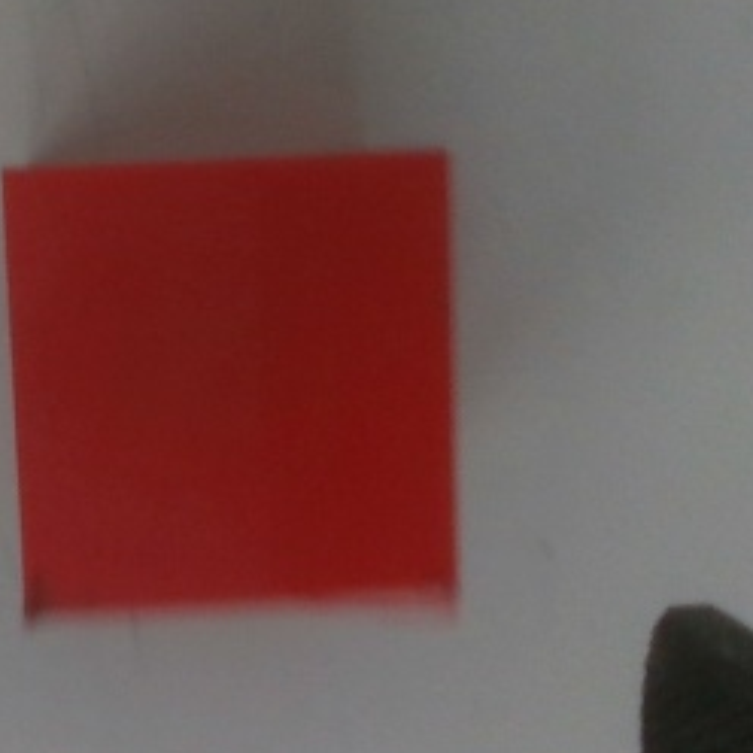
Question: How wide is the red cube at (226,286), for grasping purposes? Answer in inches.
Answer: 1.9 inches.

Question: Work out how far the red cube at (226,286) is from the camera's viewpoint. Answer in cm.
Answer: 14.8 centimeters.

